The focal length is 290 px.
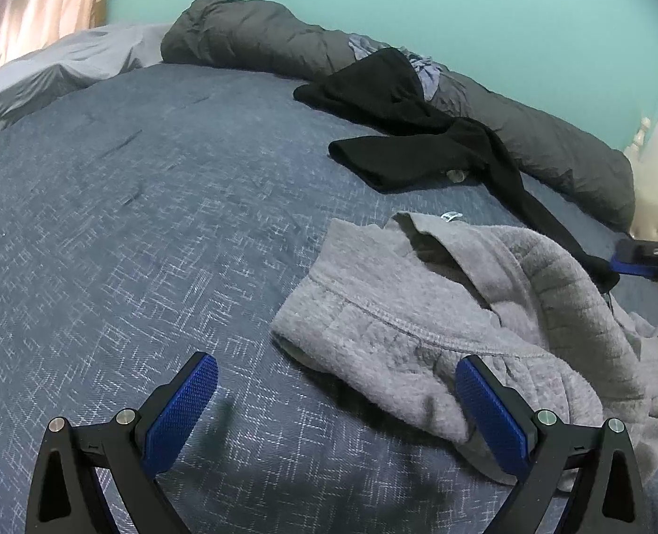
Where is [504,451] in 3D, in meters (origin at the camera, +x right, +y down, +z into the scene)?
(0.051, 0.054, 0.061)

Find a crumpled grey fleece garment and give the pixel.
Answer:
[429,305]

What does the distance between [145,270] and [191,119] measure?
0.337m

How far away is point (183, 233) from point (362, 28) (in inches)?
41.34

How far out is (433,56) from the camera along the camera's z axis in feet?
2.645

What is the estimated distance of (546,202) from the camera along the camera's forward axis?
61.1 centimetres

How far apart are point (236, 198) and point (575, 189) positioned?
1023 mm

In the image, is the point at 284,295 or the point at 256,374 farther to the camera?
the point at 284,295

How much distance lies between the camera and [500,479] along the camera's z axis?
14.1 centimetres

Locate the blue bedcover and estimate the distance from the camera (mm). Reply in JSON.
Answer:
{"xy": [147, 230], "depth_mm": 211}

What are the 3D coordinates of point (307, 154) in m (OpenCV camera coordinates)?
(-0.030, -0.155, 0.380)

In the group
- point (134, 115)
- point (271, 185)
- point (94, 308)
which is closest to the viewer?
point (94, 308)

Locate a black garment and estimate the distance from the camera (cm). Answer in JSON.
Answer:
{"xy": [406, 155], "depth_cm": 39.7}

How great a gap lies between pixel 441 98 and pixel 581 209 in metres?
0.634

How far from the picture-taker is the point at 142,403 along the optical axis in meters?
0.128

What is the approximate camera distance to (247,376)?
0.162m

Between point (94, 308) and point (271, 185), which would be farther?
point (271, 185)

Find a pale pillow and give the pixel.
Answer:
(53, 75)

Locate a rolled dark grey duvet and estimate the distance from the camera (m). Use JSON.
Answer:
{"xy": [265, 38], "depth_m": 0.608}

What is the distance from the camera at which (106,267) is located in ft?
0.572

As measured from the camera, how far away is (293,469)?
132mm

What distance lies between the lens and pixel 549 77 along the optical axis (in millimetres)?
704

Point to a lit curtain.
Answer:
(43, 5)
